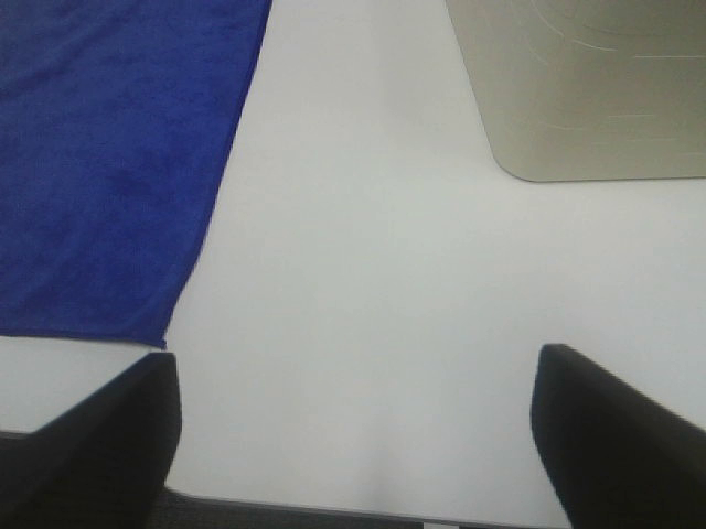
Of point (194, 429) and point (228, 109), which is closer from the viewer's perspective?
point (194, 429)

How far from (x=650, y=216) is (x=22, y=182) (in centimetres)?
44.3

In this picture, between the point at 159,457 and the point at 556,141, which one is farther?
the point at 556,141

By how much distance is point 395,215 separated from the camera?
1.266 feet

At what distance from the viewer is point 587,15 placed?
26.3cm

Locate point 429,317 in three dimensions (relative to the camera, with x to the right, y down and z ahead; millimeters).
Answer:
(48, 45, 346)

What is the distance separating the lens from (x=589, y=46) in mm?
278

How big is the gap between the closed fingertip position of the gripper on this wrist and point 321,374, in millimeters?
211

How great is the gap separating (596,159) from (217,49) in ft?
1.037

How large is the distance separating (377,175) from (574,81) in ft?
0.492

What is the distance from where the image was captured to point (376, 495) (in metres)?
0.293

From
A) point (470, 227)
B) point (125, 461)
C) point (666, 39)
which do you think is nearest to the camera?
point (125, 461)

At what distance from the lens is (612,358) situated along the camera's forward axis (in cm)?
33.6

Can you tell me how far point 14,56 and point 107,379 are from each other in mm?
298

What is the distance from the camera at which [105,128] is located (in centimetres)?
42.0

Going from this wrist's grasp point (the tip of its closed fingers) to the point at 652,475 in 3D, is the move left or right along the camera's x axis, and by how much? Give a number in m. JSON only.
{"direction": "right", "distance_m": 0.042}

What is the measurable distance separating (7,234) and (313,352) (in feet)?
0.727

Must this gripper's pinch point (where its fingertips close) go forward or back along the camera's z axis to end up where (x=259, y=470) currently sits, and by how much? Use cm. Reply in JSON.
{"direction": "forward", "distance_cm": 17.7}

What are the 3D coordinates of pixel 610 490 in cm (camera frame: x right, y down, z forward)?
(4.2, 4.0, 9.1)

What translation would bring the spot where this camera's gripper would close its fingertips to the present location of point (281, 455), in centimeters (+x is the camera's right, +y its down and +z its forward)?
(-3.9, 8.3, 18.1)

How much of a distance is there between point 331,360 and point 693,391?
0.214 m

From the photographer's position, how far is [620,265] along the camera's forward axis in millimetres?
372

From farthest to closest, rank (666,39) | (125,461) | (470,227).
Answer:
(470,227), (666,39), (125,461)

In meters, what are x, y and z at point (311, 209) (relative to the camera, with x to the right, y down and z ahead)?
(-0.029, -0.025, 0.385)

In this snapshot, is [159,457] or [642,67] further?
[642,67]

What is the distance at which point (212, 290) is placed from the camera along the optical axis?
351 mm

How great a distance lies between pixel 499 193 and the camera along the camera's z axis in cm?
39.9
